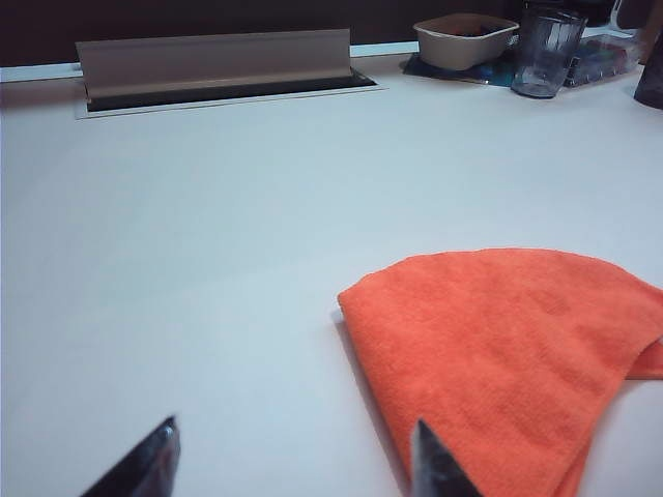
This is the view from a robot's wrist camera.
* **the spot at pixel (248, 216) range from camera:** 38 centimeters
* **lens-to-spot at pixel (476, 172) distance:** 46 centimeters
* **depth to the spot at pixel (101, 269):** 32 centimeters
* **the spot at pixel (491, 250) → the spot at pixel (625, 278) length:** 9 centimeters
